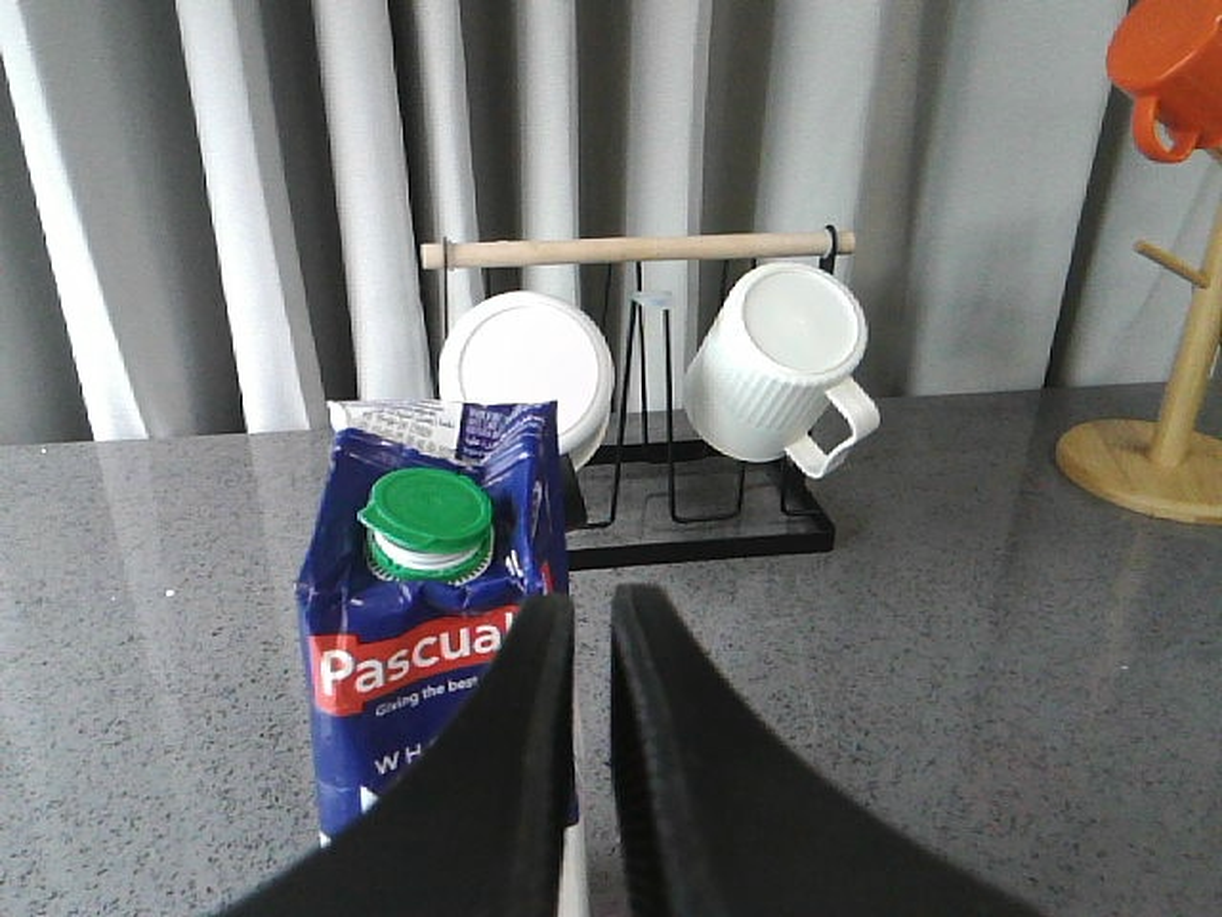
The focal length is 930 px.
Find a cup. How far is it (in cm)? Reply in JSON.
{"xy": [778, 354], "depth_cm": 48.3}
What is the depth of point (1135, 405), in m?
0.757
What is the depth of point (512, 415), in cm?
27.1
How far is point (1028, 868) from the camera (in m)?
0.364
